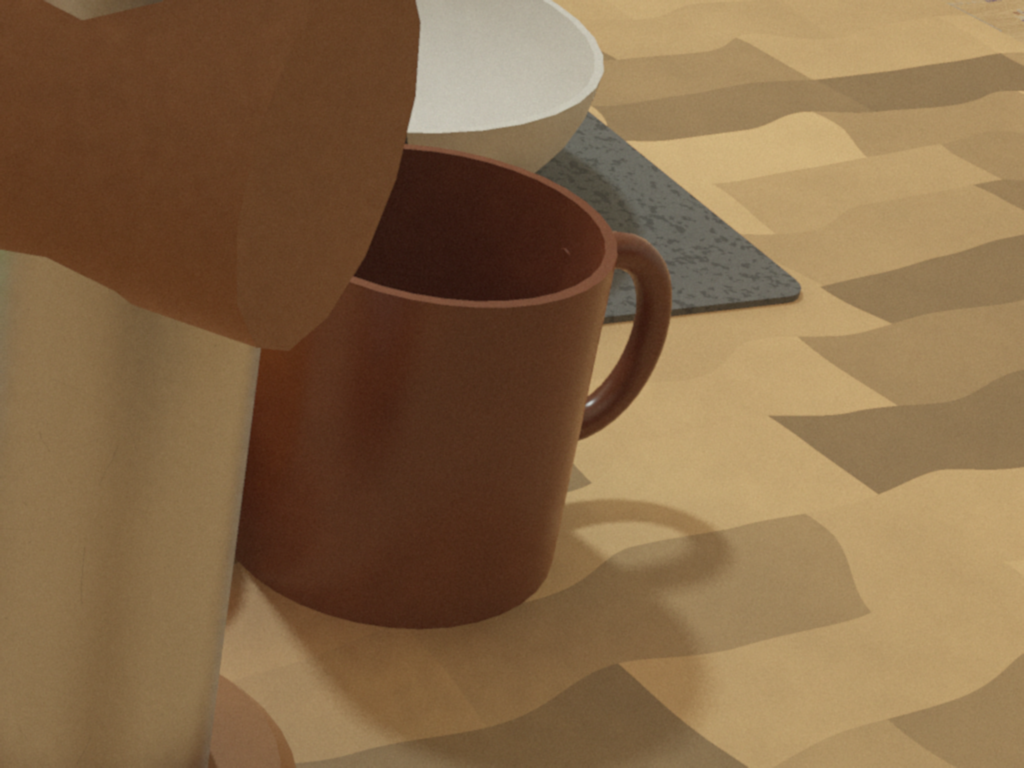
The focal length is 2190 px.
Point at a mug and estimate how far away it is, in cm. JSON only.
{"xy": [444, 400], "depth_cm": 51.2}
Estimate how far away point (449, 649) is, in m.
0.54
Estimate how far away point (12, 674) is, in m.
0.39
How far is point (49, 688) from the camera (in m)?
0.39
